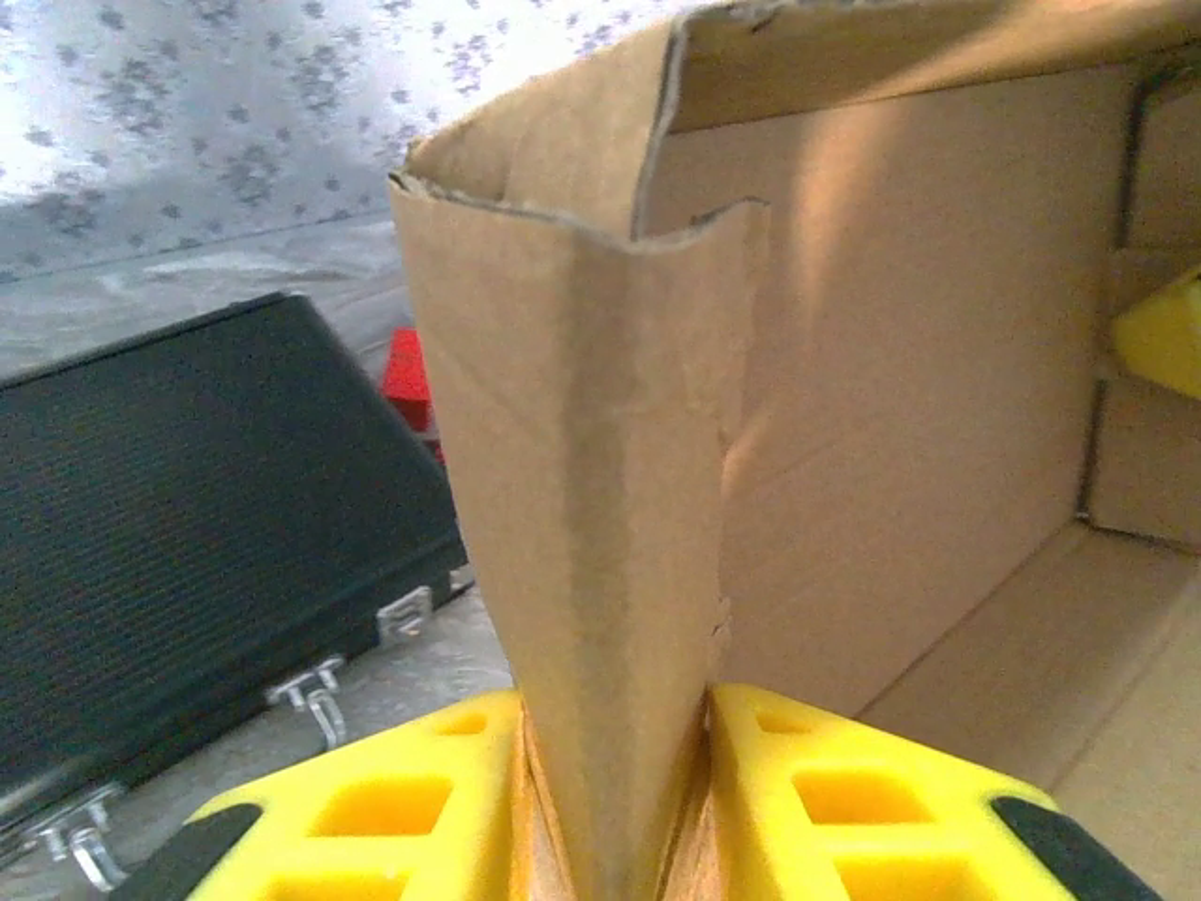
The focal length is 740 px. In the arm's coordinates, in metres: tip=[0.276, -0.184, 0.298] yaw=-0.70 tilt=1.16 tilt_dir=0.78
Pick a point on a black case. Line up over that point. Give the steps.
Black case: pixel (218, 498)
Where the gripper would land: (620, 728)
Gap right in the picture ~ -0.147 m
Gap up in the picture ~ 0.169 m
Picture right, in the arm's axes = (cos(yaw), sin(yaw)) = (cos(-0.70), sin(-0.70)) = (0.765, -0.644)
Picture up, in the arm's axes = (-sin(yaw), cos(yaw)) = (0.644, 0.765)
Move = gap right * picture right + gap up * picture up = -0.147 * (0.765, -0.644) + 0.169 * (0.644, 0.765) = (-0.004, 0.224) m
Target = tip + move = (0.276, -0.184) + (-0.004, 0.224) = (0.272, 0.040) m
Distance to move = sqrt((-0.004)**2 + 0.224**2) = 0.224 m
Lined up before the move (within 0.02 m)? 0.224 >= 0.02, so no
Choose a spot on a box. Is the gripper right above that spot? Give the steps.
Box: pixel (640, 351)
Where the gripper would land: (620, 728)
Gap right in the picture ~ -0.011 m (measured in the arm's xy plane; from this camera angle, the point appears right of the landing spot)
Gap up in the picture ~ 0.008 m
Picture right, in the arm's axes = (cos(yaw), sin(yaw)) = (cos(-0.70), sin(-0.70)) = (0.765, -0.644)
Picture up, in the arm's axes = (-sin(yaw), cos(yaw)) = (0.644, 0.765)
Move = gap right * picture right + gap up * picture up = -0.011 * (0.765, -0.644) + 0.008 * (0.644, 0.765) = (-0.003, 0.013) m
Target = tip + move = (0.276, -0.184) + (-0.003, 0.013) = (0.273, -0.171) m
Distance to move = sqrt((-0.003)**2 + 0.013**2) = 0.013 m
Lined up (within 0.02 m)? 0.013 < 0.02, so yes
